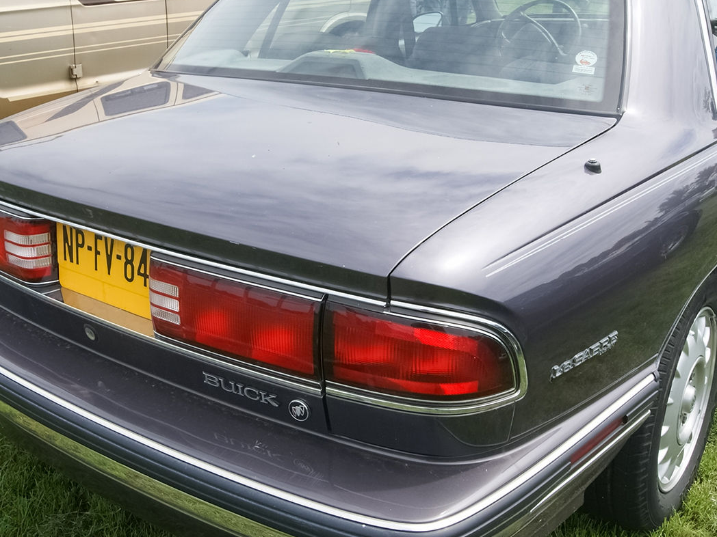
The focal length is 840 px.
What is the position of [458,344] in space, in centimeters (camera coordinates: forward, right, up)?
(143, 17, -13)

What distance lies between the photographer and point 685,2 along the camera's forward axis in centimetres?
228

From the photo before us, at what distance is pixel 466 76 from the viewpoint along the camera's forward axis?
2206mm

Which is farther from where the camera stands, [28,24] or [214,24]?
[28,24]

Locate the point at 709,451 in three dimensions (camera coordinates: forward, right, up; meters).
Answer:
(2.65, 1.07, -0.56)

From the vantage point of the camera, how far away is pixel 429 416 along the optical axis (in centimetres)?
148

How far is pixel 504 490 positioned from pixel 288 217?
62cm

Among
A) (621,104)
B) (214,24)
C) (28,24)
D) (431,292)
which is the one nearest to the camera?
(431,292)

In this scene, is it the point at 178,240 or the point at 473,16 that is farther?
the point at 473,16

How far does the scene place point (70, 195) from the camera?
1.78m

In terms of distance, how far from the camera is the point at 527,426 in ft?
5.10

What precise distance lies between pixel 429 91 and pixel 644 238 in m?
0.71

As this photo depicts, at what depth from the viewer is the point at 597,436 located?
1687mm

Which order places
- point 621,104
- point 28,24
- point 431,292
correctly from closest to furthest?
point 431,292
point 621,104
point 28,24

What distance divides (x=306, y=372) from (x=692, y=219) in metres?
1.01

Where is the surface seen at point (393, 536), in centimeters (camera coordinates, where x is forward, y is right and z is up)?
(140, 6, -44)

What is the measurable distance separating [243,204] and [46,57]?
3699 mm

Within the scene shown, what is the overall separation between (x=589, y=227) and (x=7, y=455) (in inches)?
75.8

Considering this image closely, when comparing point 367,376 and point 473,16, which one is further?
point 473,16

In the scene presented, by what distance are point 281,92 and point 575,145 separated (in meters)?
0.85

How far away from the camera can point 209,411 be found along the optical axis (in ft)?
5.45

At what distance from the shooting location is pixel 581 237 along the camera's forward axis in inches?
63.8

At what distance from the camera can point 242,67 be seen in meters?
2.56
